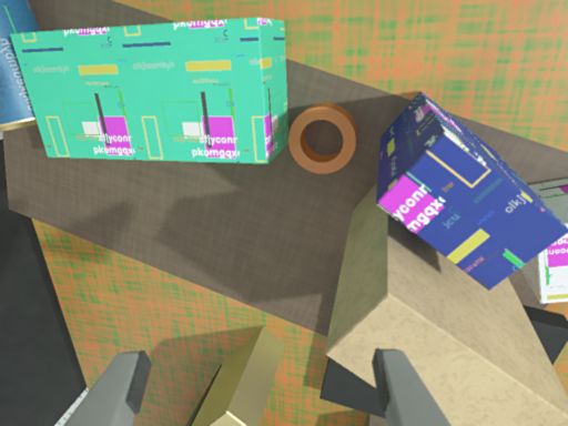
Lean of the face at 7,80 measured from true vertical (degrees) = 46
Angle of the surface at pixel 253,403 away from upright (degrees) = 0
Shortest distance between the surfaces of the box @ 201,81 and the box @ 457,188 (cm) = 7
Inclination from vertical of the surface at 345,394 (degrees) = 90
